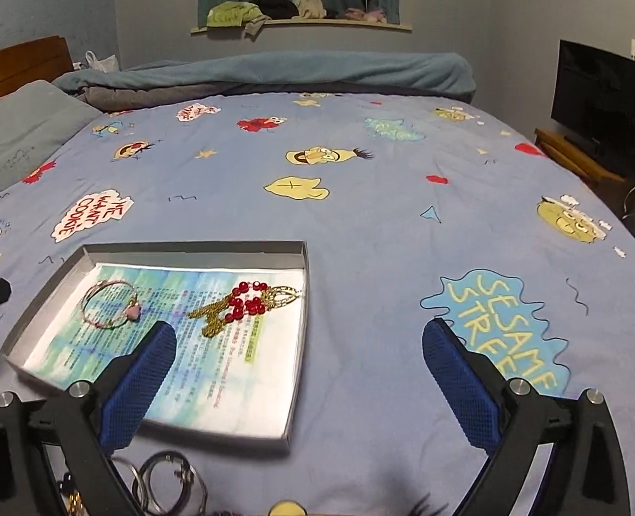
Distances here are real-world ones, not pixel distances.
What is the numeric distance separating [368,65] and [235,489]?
1.22 meters

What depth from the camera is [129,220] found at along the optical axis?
0.40 metres

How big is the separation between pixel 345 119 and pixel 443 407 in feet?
2.35

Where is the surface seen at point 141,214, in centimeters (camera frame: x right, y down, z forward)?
(-27.0, -6.4, 41.5)

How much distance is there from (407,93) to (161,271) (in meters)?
1.06

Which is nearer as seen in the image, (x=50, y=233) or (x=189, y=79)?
(x=50, y=233)

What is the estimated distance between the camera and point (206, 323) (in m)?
0.27

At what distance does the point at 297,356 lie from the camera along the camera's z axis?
0.743ft

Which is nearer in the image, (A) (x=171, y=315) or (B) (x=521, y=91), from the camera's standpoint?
(A) (x=171, y=315)

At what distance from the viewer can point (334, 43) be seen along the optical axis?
182.8 centimetres

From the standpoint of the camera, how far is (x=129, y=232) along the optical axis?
0.38 m

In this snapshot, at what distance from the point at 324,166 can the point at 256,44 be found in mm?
1933

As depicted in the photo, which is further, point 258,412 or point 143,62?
point 143,62

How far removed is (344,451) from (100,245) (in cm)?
34.7

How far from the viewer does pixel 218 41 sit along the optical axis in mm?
1754

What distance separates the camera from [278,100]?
0.92 meters

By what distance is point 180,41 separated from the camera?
1.71m

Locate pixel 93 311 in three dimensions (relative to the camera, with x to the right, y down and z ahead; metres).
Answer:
(-0.243, 0.063, 0.268)

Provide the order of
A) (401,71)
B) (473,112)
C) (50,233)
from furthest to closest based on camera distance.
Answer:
(401,71), (473,112), (50,233)

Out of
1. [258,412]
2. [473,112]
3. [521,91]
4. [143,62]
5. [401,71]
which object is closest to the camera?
[258,412]

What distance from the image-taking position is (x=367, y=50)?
1.86 m

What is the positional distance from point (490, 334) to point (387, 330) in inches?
3.96

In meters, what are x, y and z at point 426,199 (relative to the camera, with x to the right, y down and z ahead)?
(0.159, -0.084, 0.424)
